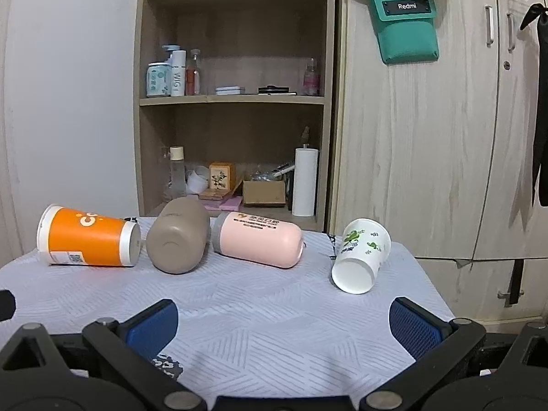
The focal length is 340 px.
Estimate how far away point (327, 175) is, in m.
0.832
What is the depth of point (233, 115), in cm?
105.6
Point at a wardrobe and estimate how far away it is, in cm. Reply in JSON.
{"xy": [431, 153], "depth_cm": 72.7}
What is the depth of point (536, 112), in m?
0.614
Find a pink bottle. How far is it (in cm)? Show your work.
Pixel: (243, 236)
Opposite edges: (212, 229), (302, 249)
Span in pixels = √((302 - 212)² + (249 - 229)²) = 92 px
Actual span ≈ 12.5 cm
Depth = focal length × actual span / span in pixels = 340 × 12.5 / 92 = 46.2 cm
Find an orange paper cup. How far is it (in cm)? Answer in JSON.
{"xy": [70, 236], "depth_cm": 39.0}
